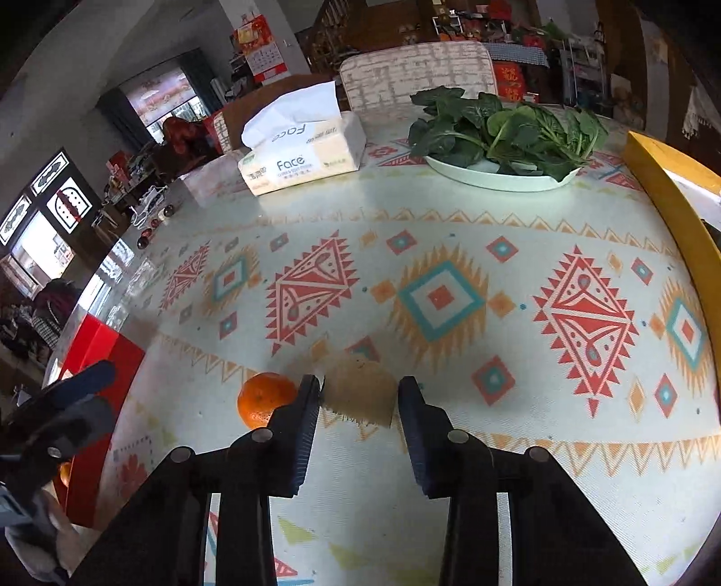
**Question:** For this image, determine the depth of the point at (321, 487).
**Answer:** Depth: 11.3 centimeters.

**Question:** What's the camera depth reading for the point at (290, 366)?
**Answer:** Somewhere near 15.9 centimeters.

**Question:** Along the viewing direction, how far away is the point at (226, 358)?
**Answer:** The camera is 17.9 centimeters from the point at (226, 358).

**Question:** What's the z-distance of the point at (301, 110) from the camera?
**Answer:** Depth: 24.5 centimeters.

